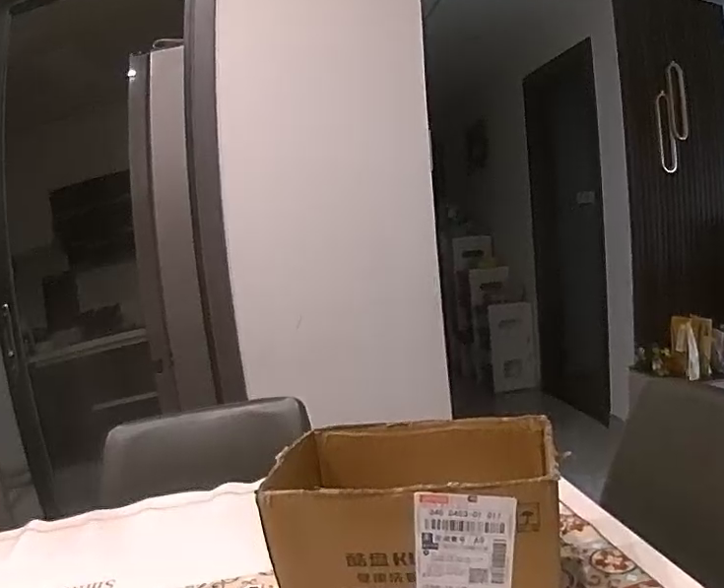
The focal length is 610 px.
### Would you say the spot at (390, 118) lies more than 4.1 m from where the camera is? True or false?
false

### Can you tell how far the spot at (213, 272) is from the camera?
approximately 1.68 m

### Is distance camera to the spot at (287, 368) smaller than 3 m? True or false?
true

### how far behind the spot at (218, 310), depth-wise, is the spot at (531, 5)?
approximately 1.24 m

